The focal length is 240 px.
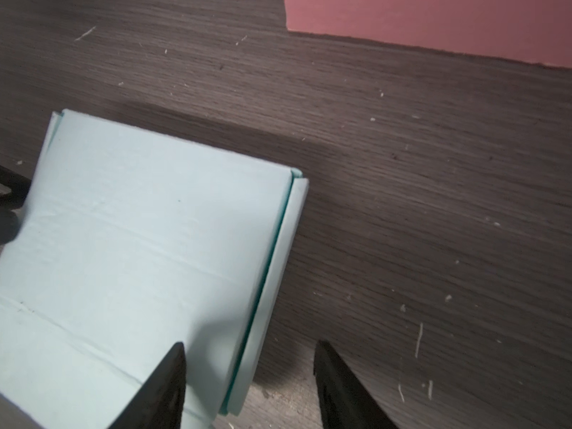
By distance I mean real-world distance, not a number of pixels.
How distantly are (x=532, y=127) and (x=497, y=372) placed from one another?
0.369 ft

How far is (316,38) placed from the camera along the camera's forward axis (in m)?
0.158

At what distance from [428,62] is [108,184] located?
0.616ft

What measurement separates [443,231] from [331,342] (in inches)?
3.18

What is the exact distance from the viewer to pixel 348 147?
0.148m

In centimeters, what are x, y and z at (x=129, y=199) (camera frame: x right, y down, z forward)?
(-8.1, -0.7, 11.5)

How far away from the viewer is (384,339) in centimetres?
13.4

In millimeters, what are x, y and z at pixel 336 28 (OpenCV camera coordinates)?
(28, -101, 146)

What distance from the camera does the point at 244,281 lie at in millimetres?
100

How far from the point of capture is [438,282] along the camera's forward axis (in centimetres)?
13.4

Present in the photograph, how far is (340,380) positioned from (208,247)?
6.8cm

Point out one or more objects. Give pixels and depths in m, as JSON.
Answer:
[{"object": "closed pink box", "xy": [444, 29], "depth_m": 0.129}]

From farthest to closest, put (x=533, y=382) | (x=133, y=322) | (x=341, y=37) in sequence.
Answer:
1. (x=341, y=37)
2. (x=533, y=382)
3. (x=133, y=322)

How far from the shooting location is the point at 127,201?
4.51 inches

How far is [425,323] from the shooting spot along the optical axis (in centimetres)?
13.3

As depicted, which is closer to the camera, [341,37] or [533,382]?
[533,382]

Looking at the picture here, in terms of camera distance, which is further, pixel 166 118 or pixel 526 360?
pixel 166 118

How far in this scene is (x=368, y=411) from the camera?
65 mm
